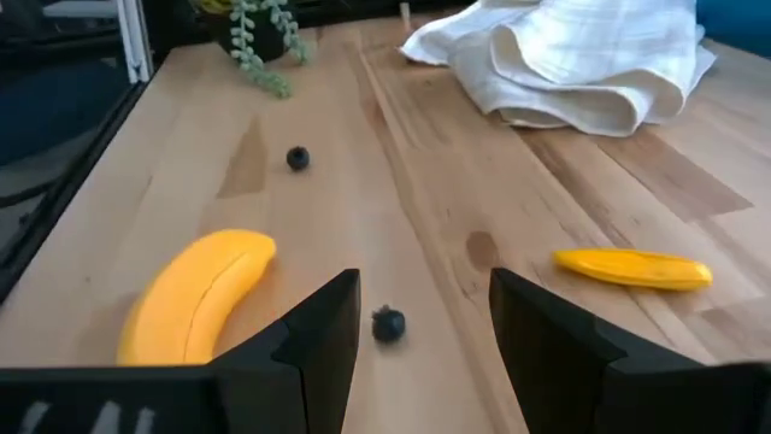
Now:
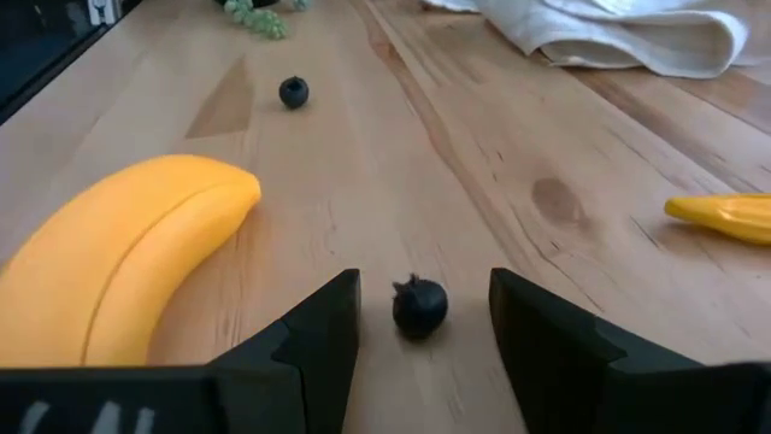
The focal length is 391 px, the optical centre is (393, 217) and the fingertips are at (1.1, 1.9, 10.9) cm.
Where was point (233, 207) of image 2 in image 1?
[257, 264]
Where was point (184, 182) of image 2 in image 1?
[226, 251]
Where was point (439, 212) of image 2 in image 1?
[400, 261]
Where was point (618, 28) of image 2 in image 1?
[554, 95]
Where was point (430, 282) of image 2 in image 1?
[395, 311]
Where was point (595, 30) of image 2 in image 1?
[535, 98]
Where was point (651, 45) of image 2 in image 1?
[579, 108]
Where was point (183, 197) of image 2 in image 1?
[226, 264]
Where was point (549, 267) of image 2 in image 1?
[468, 303]
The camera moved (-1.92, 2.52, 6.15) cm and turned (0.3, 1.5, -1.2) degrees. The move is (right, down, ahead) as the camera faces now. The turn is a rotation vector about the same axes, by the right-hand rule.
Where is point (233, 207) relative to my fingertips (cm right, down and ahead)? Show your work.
Match in image 1: (257, 264)
Lens distortion: small
With the camera's turn undone = (257, 264) rotated by (-0.3, -1.5, 1.2) degrees = (244, 264)
Shift in y = 264 - 207 = 57 px
Pixels from centre = 264 - 217 = 47 px
Depth = (focal length * move down - pixels from centre * move ahead) / shift = (391 * 2.52 - 47 * 6.15) / 57 = (985.32 - 289.05) / 57 = 696.27 / 57 = 12.2 cm
Right of the camera = (x - centre x) * depth / focal length = (233 - 393) * 12.2 / 391 = -5.0 cm
Down from the camera = (y - centre y) * depth / focal length = (207 - 217) * 12.2 / 391 = -0.3 cm
From the fingertips = (right, down, depth) - fingertips = (-5.0, -0.3, 12.2) - (1.1, 1.9, 10.9) = (-6.1, -2.2, 1.3) cm
If I closed now, would that point be between the fingertips? no
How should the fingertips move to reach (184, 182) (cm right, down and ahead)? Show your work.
Match in image 1: (226, 251)
Lens distortion: small
With the camera's turn undone = (226, 251) rotated by (-0.3, -1.5, 1.2) degrees = (213, 250)
Shift in y = 250 - 182 = 68 px
Pixels from centre = 250 - 217 = 33 px
Depth = (focal length * move down - pixels from centre * move ahead) / shift = (391 * 2.52 - 33 * 6.15) / 68 = (985.32 - 202.95) / 68 = 782.37 / 68 = 11.5 cm
Right of the camera = (x - centre x) * depth / focal length = (184 - 393) * 11.5 / 391 = -6.1 cm
Down from the camera = (y - centre y) * depth / focal length = (182 - 217) * 11.5 / 391 = -1.0 cm
From the fingertips = (right, down, depth) - fingertips = (-6.1, -1.0, 11.5) - (1.1, 1.9, 10.9) = (-7.2, -2.9, 0.6) cm
If I closed now, would that point be between the fingertips? no
